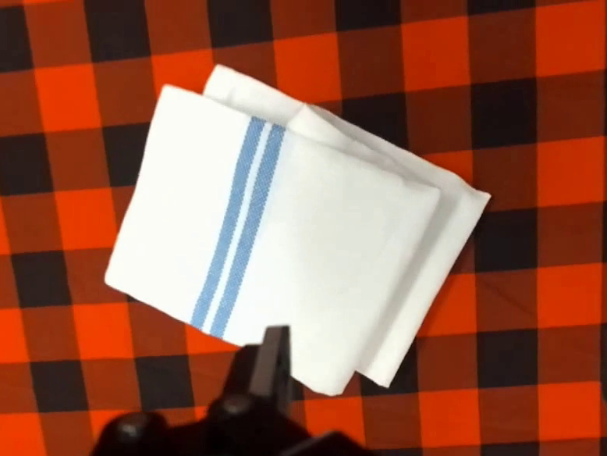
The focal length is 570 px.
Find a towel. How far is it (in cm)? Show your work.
Pixel: (271, 231)
Endpoints: (135, 191), (391, 296)
Span in the image = √((391 - 135)² + (296 - 191)²) = 277 px
Actual span ≈ 17.9 cm
Depth = focal length · actual span / span in the image = 570 · 17.9 / 277 = 36.8 cm
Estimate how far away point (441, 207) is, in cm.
37.0
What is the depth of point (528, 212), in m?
0.373
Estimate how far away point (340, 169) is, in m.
0.359
